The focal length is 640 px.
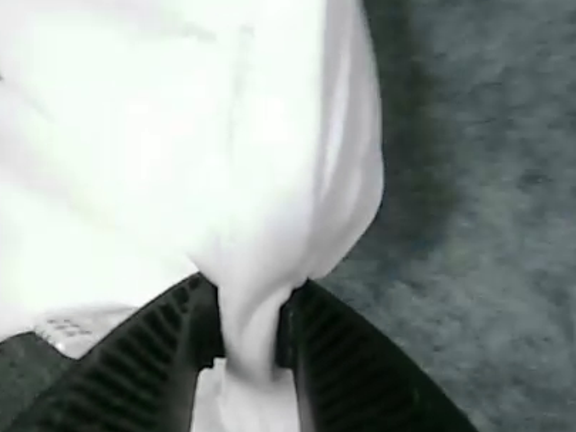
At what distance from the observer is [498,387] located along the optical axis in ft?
0.57

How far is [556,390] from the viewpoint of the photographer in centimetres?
17.3

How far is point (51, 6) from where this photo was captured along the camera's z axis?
0.488 feet

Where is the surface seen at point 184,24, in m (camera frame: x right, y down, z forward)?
(-0.024, -0.044, 0.148)

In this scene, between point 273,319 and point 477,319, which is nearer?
point 273,319

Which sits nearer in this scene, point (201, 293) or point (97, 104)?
point (201, 293)

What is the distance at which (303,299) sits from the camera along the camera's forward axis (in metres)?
0.13

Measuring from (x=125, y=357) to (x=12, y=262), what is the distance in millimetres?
80

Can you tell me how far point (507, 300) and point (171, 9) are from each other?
10.9 centimetres

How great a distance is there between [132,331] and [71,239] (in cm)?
6.2

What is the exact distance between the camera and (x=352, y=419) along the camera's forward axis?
0.307ft

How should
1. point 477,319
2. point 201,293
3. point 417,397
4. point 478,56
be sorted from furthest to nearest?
point 477,319 → point 478,56 → point 201,293 → point 417,397

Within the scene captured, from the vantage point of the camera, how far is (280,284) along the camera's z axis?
130 mm

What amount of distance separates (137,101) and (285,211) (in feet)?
0.17

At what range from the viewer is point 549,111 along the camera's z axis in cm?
15.0

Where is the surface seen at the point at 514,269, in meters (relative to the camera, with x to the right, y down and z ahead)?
(0.057, 0.013, 0.162)

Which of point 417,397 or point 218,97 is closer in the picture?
point 417,397

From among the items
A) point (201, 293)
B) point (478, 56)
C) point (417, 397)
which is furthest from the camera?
point (478, 56)

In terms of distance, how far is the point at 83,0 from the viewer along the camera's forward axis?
0.15m

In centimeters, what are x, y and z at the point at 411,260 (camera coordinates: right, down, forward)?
(3.1, 1.1, 16.5)

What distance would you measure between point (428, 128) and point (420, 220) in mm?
23

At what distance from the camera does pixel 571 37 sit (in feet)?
0.47

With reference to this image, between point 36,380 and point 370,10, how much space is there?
5.44 inches
